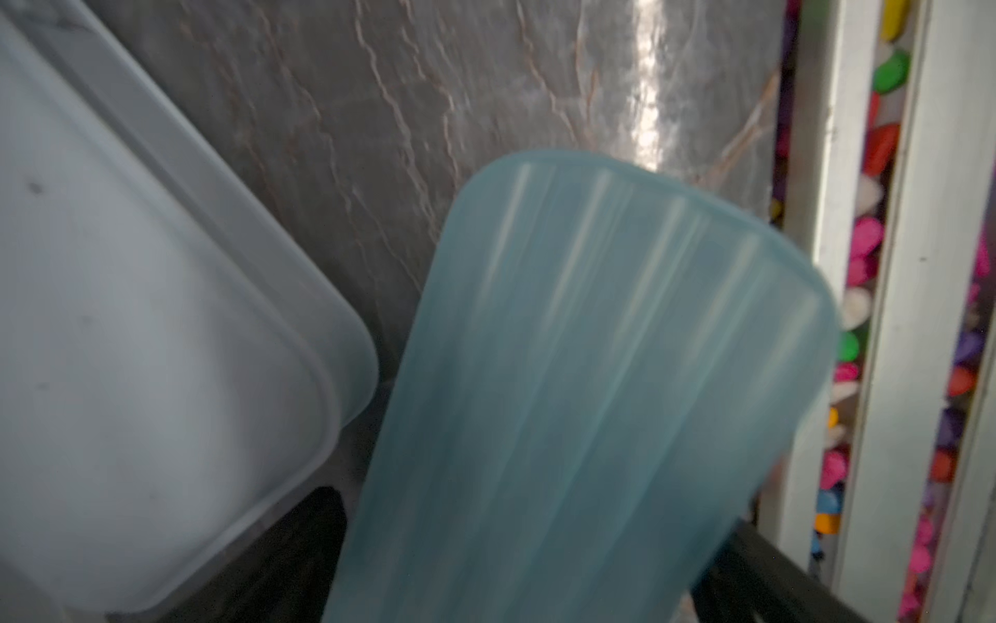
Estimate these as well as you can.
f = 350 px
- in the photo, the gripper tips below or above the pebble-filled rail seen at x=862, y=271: below
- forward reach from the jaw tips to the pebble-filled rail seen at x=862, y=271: 2 cm
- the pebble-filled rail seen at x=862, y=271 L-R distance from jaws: 9 cm to the right
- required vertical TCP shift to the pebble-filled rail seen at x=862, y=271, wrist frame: 6 cm up
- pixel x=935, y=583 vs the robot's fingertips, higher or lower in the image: lower
